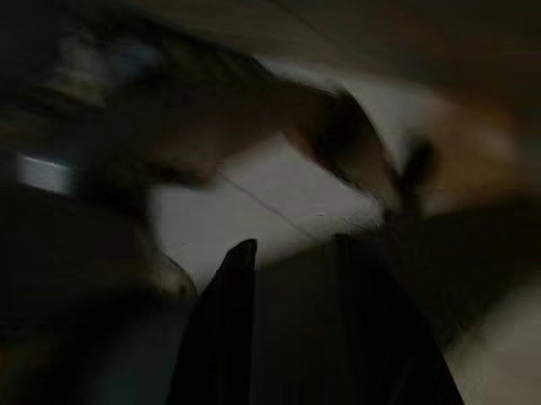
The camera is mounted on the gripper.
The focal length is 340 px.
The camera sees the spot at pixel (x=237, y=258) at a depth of 98 mm.
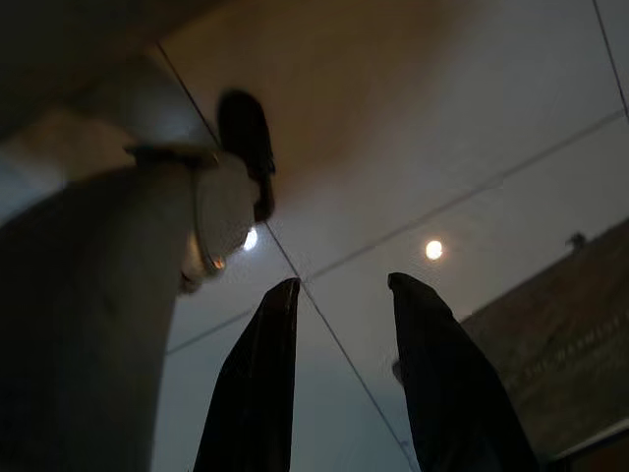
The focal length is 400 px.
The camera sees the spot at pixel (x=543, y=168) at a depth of 590 mm.
